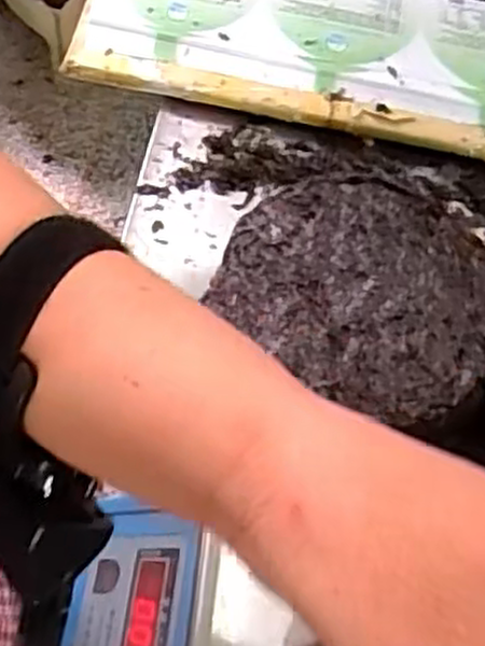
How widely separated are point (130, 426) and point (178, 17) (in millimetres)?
693

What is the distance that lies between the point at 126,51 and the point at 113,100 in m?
0.980

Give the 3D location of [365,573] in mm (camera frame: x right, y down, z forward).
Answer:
(24, 49, 173)

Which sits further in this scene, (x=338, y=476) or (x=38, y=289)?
(x=38, y=289)

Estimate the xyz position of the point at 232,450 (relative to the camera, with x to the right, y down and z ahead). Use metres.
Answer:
(-0.003, 0.029, 0.195)

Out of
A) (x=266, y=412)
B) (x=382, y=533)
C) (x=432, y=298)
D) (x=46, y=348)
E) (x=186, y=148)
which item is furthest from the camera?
(x=186, y=148)

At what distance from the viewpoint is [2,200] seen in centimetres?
24.0

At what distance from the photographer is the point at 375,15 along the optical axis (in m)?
0.826

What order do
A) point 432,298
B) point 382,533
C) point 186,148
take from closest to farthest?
point 382,533
point 432,298
point 186,148

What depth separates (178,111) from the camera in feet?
2.637

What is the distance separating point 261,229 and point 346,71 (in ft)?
0.879

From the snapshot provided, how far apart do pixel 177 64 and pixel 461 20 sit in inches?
11.48

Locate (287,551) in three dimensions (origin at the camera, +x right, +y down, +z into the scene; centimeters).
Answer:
(0.9, 4.8, 18.2)

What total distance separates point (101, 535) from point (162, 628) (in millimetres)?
213

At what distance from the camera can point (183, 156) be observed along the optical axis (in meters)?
0.782

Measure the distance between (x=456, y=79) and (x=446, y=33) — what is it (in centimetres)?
5.4

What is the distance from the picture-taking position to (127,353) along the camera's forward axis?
21.3cm

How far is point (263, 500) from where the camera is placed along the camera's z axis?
19.0cm

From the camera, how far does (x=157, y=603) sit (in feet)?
1.516

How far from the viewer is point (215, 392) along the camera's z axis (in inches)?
8.06

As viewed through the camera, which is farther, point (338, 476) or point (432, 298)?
point (432, 298)

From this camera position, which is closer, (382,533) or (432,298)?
(382,533)

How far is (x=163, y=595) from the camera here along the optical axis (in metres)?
0.461
